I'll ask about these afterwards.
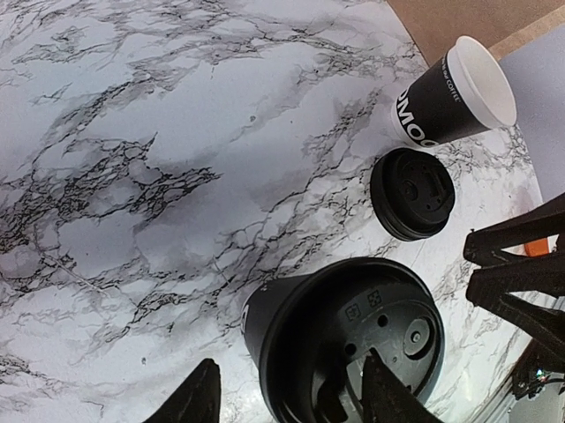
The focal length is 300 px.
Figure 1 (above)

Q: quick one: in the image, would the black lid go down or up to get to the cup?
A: up
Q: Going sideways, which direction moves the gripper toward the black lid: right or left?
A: right
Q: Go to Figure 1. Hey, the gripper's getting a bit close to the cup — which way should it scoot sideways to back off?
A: left
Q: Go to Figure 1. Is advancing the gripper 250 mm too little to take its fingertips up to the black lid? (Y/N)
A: N
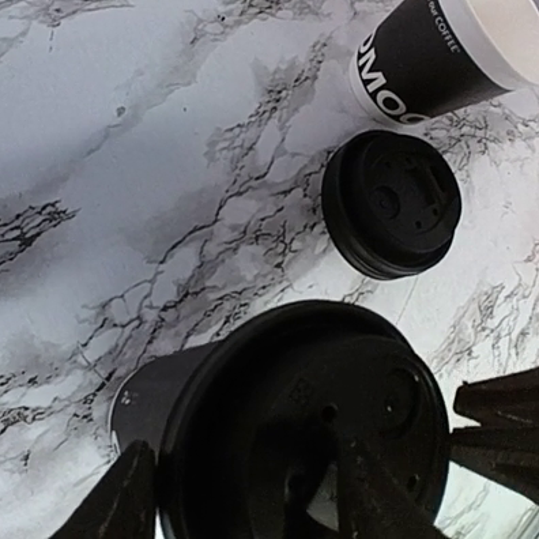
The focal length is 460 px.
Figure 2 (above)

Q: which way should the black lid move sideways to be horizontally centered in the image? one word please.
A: left
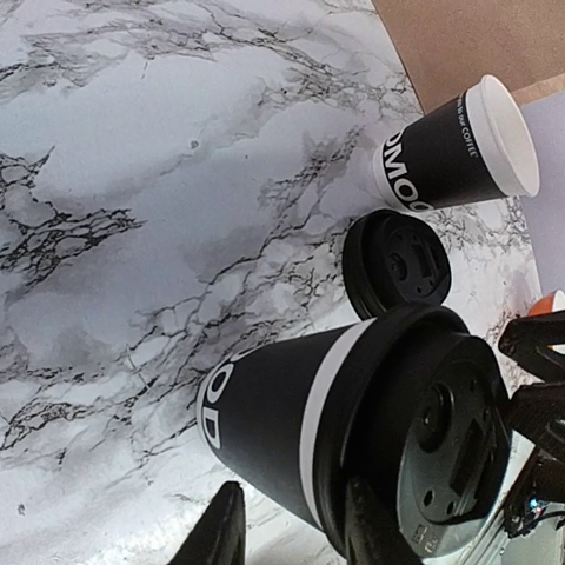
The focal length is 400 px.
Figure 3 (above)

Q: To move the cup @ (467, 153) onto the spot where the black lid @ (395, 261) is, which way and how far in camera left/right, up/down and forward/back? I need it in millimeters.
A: 44 to the left, then 68 down, then 31 forward
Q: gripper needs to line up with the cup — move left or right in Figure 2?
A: right
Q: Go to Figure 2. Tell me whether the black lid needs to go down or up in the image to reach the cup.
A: up
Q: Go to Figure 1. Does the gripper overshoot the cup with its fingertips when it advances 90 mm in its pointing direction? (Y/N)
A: N
